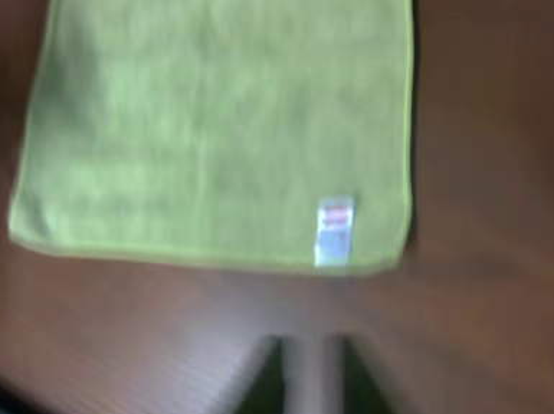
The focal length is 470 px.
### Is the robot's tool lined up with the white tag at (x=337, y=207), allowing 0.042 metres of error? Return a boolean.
False

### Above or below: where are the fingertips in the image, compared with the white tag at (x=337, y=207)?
Below.

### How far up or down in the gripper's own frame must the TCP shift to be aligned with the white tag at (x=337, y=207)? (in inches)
2.3 inches down.

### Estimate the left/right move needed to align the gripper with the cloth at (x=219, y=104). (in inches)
2.6 inches left.

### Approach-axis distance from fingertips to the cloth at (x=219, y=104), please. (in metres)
Approx. 0.263 metres.

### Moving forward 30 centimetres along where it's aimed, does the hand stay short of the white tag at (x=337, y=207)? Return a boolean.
False

